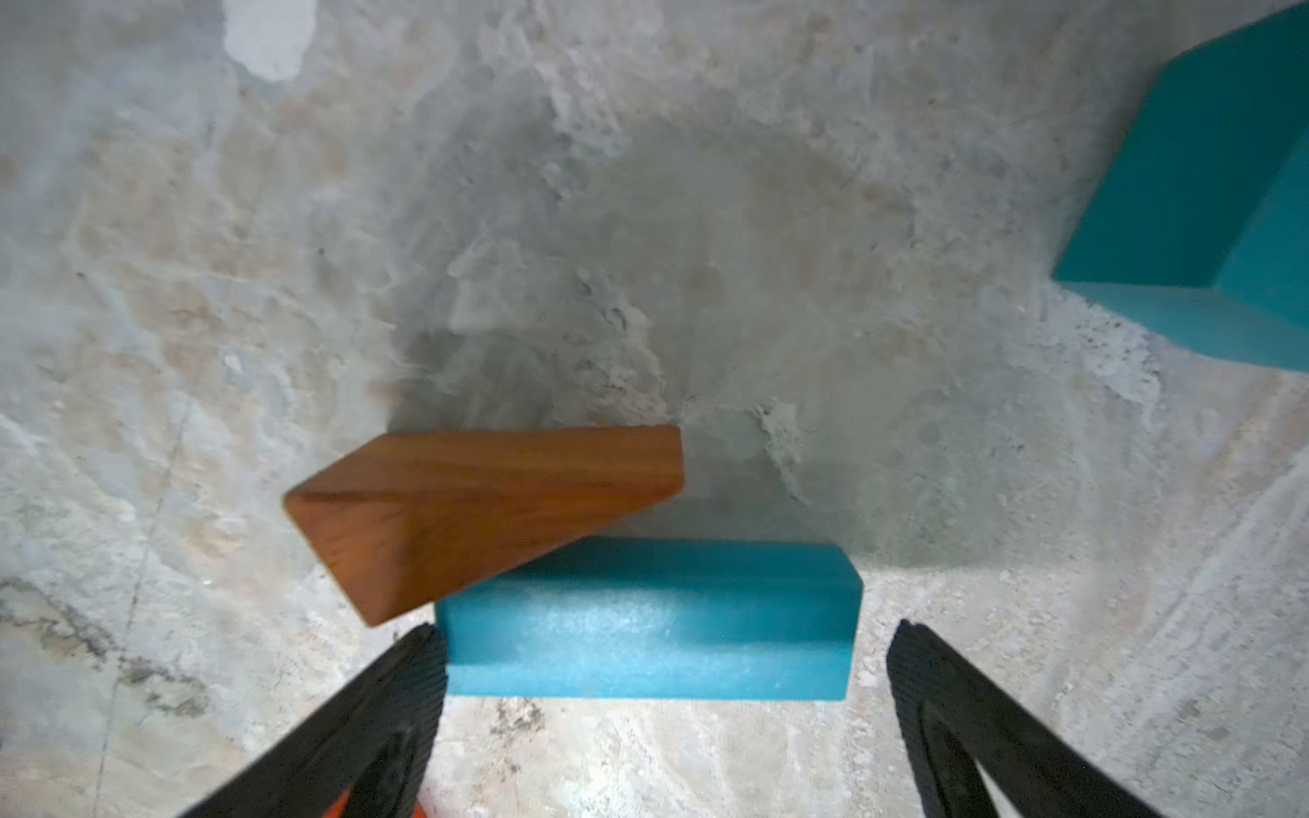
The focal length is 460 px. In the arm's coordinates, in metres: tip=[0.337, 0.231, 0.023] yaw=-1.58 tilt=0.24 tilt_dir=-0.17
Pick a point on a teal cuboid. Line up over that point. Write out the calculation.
Teal cuboid: pixel (649, 616)
Spot straight below the gripper: (668, 666)
Offset right in the image ≈ -0.004 m
Offset up in the image ≈ 0.012 m
Image right, in the arm's axes = (cos(yaw), sin(yaw)) = (cos(-1.58), sin(-1.58)) = (-0.009, -1.000)
Image up, in the arm's axes = (-sin(yaw), cos(yaw)) = (1.000, -0.009)
Move = offset right * image right + offset up * image up = -0.004 * (-0.009, -1.000) + 0.012 * (1.000, -0.009) = (0.012, 0.004) m
New position = tip + move = (0.337, 0.231) + (0.012, 0.004) = (0.349, 0.235) m
Distance to move = sqrt(0.012^2 + 0.004^2) = 0.013 m
Lined up to begin with (within 0.02 m)? 0.013 < 0.02, so yes
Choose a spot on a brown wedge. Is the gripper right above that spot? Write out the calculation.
Brown wedge: pixel (483, 508)
Spot straight below the gripper: (668, 666)
Offset right in the image ≈ -0.031 m
Offset up in the image ≈ 0.038 m
Image right, in the arm's axes = (cos(yaw), sin(yaw)) = (cos(-1.58), sin(-1.58)) = (-0.009, -1.000)
Image up, in the arm's axes = (-sin(yaw), cos(yaw)) = (1.000, -0.009)
Move = offset right * image right + offset up * image up = -0.031 * (-0.009, -1.000) + 0.038 * (1.000, -0.009) = (0.038, 0.031) m
New position = tip + move = (0.337, 0.231) + (0.038, 0.031) = (0.375, 0.262) m
Distance to move = sqrt(0.038^2 + 0.031^2) = 0.049 m
Lined up (within 0.02 m)? 0.049 >= 0.02, so no
